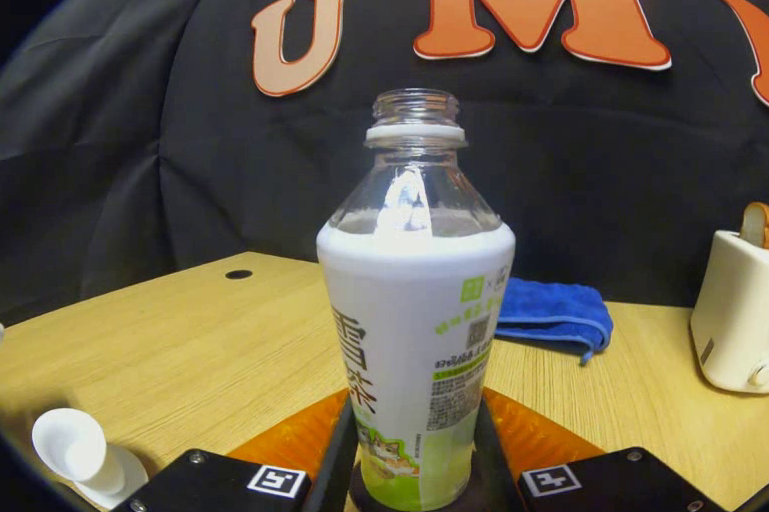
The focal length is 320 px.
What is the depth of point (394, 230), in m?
0.077
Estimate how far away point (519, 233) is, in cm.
41.2
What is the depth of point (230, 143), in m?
0.527
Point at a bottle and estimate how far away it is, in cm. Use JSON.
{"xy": [416, 245], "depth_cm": 7.4}
